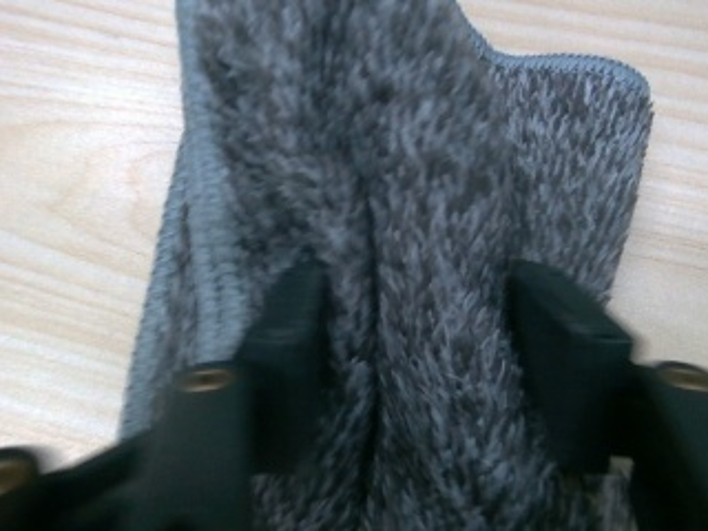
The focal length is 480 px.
Input: Report the depth value at the surface at (335,302). [meters] A rough figure will do.
Output: 0.10
Input: Report the depth value at the surface at (231,138). [meters] A rough figure will do.
Output: 0.12
Input: Report the depth value at the surface at (459,288). [meters] A rough figure will do.
Output: 0.10
Input: Report the depth value at the surface at (339,105). [meters] A rough figure will do.
Output: 0.13
